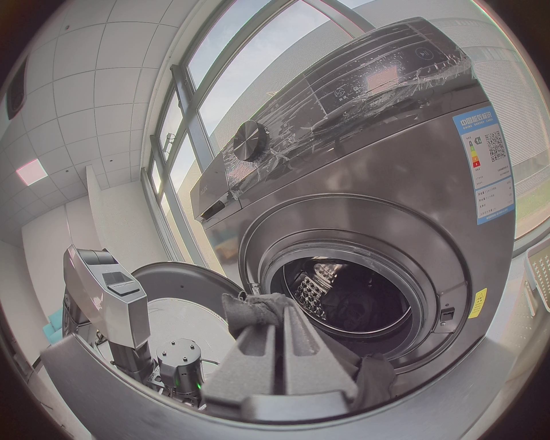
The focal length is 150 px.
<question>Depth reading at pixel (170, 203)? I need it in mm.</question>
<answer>2141</answer>
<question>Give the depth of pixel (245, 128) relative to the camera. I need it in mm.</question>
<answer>188</answer>
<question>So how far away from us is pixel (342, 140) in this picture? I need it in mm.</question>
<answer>132</answer>
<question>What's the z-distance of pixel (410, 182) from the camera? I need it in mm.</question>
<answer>109</answer>
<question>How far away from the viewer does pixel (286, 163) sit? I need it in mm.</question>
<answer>176</answer>
